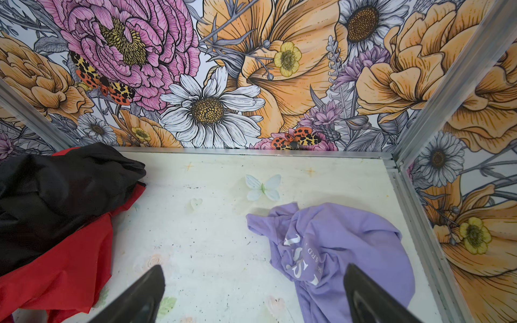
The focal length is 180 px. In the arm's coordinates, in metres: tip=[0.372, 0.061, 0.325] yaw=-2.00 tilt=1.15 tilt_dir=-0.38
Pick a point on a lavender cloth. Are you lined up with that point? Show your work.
Lavender cloth: pixel (327, 236)
Going straight down, the gripper lands at: (270, 312)
Offset right in the image: about 0.115 m
Offset up in the image: about 0.100 m
Image right, in the arm's axes = (cos(yaw), sin(yaw)) = (cos(-2.00), sin(-2.00)) = (-0.416, -0.909)
Image up, in the arm's axes = (-sin(yaw), cos(yaw)) = (0.909, -0.416)
Move = offset right * image right + offset up * image up = 0.115 * (-0.416, -0.909) + 0.100 * (0.909, -0.416) = (0.043, -0.146) m
New position = tip + move = (0.372, 0.061) + (0.043, -0.146) = (0.415, -0.085) m
Distance to move = sqrt(0.043^2 + (-0.146)^2) = 0.152 m
Lined up (within 0.02 m)? 0.152 >= 0.02, so no
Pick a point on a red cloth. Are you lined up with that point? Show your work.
Red cloth: pixel (58, 284)
Going straight down, the gripper lands at: (270, 312)
Offset right in the image: about -0.370 m
Offset up in the image: about 0.036 m
Image right, in the arm's axes = (cos(yaw), sin(yaw)) = (cos(-2.00), sin(-2.00)) = (-0.416, -0.909)
Image up, in the arm's axes = (-sin(yaw), cos(yaw)) = (0.909, -0.416)
Move = offset right * image right + offset up * image up = -0.370 * (-0.416, -0.909) + 0.036 * (0.909, -0.416) = (0.187, 0.321) m
New position = tip + move = (0.372, 0.061) + (0.187, 0.321) = (0.559, 0.382) m
Distance to move = sqrt(0.187^2 + 0.321^2) = 0.371 m
Lined up (within 0.02 m)? 0.371 >= 0.02, so no
